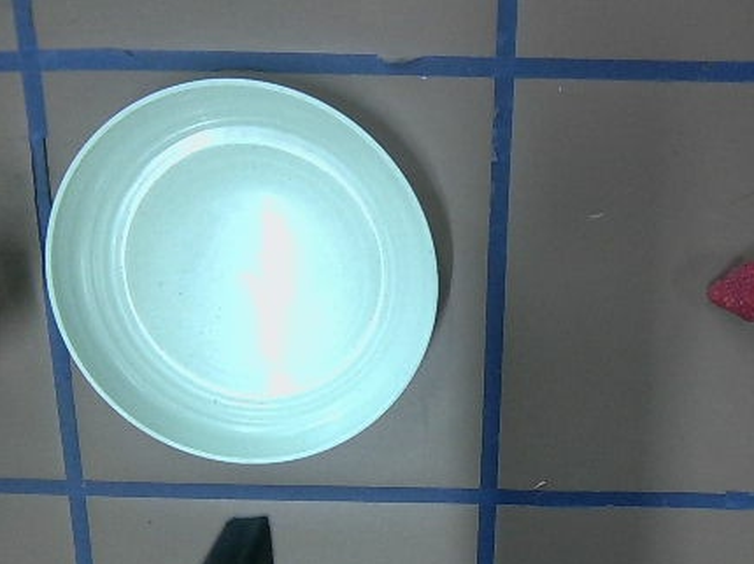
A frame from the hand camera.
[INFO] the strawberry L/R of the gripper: Right.
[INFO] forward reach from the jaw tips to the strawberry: 26.3 centimeters.
